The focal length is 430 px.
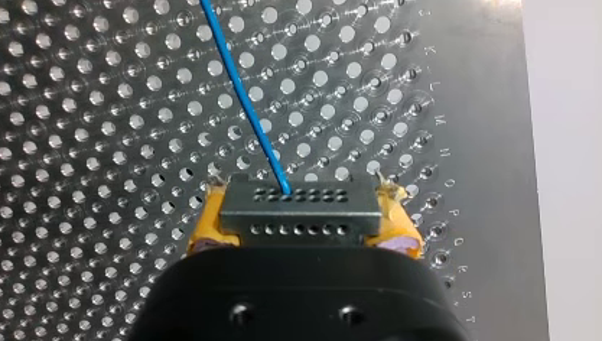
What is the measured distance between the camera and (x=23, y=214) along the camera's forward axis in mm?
309

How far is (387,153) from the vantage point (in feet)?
0.88

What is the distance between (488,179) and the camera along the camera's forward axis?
267 millimetres

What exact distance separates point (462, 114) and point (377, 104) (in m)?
0.05

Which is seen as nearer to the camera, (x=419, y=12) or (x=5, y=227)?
(x=419, y=12)

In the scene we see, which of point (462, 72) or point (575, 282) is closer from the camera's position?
point (462, 72)

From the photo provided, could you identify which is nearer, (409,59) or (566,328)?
(409,59)

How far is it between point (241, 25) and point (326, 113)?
0.233ft

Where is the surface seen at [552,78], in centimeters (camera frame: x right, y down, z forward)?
(15.6, -5.7, 27.2)

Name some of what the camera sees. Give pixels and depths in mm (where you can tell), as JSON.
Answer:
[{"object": "connector", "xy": [295, 210]}, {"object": "table", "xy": [493, 142], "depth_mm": 261}]

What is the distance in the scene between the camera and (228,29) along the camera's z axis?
0.26 metres

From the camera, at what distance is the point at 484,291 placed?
29.0cm

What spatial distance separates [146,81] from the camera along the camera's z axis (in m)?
0.27

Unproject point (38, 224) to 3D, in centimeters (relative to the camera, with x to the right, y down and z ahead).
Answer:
(-18.7, 3.9, 31.1)

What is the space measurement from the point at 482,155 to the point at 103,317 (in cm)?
29.5

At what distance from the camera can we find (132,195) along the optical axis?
0.30 meters

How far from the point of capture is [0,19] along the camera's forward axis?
0.27 m

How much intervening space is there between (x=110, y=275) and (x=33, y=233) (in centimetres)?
6.1
